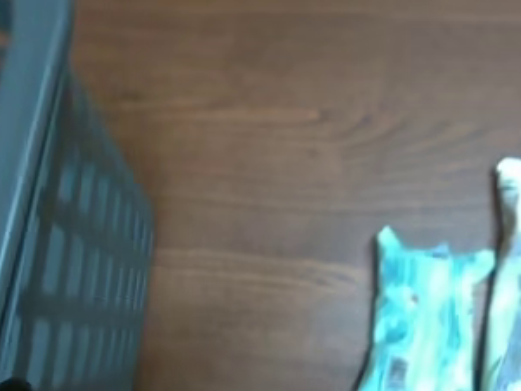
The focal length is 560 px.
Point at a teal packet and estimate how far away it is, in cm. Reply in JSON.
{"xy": [416, 383], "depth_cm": 37.2}
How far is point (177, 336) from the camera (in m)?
0.413
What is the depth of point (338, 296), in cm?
41.6
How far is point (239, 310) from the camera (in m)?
0.416
